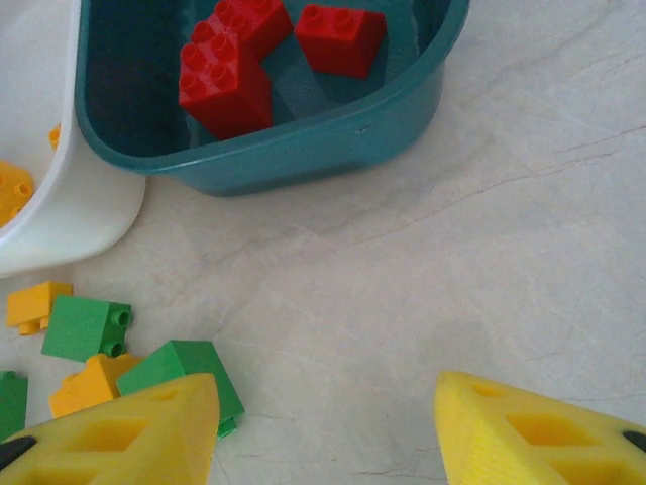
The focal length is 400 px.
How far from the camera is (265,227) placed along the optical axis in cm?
20.1

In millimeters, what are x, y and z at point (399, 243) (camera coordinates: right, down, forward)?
(36, 0, 179)

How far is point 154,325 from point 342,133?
141mm

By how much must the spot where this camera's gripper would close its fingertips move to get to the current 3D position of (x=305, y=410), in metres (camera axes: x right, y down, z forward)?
(-0.007, 0.038, 0.081)

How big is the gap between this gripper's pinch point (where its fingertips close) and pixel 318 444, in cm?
9.0

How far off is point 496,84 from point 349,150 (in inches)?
3.26

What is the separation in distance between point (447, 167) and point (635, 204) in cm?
7.3

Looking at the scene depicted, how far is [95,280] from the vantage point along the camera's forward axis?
0.227m

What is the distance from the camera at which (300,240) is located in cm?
19.4

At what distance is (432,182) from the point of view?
0.595 ft

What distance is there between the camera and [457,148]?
0.596ft

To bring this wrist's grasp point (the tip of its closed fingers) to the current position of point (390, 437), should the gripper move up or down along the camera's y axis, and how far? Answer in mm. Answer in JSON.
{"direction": "down", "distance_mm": 43}

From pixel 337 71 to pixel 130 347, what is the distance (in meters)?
0.181

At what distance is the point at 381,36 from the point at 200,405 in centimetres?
19.2

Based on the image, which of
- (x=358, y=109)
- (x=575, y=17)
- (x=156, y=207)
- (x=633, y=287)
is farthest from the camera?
(x=156, y=207)

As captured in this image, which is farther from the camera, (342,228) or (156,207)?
(156,207)

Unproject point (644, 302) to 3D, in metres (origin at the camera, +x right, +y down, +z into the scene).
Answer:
(0.121, 0.022, 0.146)

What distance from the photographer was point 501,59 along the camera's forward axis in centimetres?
18.6

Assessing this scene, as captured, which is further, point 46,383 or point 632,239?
point 46,383

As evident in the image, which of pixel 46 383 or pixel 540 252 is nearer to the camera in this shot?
pixel 540 252

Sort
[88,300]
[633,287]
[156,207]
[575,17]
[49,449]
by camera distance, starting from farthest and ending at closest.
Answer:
1. [156,207]
2. [88,300]
3. [575,17]
4. [633,287]
5. [49,449]

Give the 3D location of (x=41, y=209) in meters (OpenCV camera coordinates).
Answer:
(-0.115, -0.014, 0.164)

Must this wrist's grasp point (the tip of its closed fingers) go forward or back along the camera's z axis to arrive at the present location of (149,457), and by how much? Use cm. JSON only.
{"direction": "back", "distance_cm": 3.3}

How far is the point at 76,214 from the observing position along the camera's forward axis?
183mm

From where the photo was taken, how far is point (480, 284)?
16.4 cm

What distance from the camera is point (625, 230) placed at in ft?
0.503

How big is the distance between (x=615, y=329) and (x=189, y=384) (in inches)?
5.97
